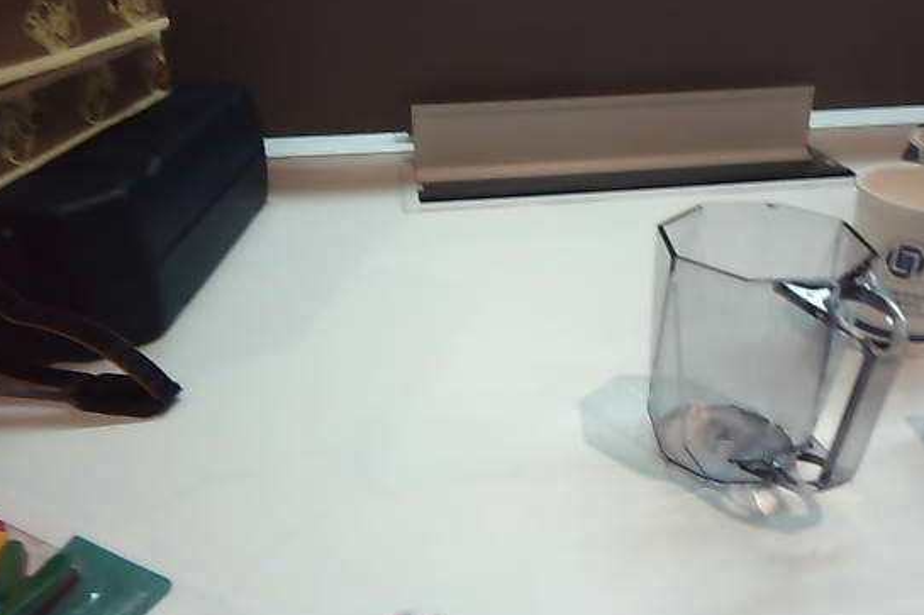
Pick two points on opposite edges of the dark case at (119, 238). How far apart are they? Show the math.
Actual size ≈ 10.9 cm
Edges: (69, 153), (170, 324)
Size in the image = √((170 − 69)² + (324 − 153)²) = 199 px
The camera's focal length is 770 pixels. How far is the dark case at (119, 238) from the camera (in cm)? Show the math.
Distance from the camera = focal length × actual size ÷ size in the image = 770 × 10.9 ÷ 199 = 42.2 cm
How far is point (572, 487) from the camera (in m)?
0.330
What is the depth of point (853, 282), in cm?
27.0
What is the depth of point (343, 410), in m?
0.380
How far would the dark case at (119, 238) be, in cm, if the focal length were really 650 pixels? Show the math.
Distance from the camera = focal length × actual size ÷ size in the image = 650 × 10.9 ÷ 199 = 35.6 cm
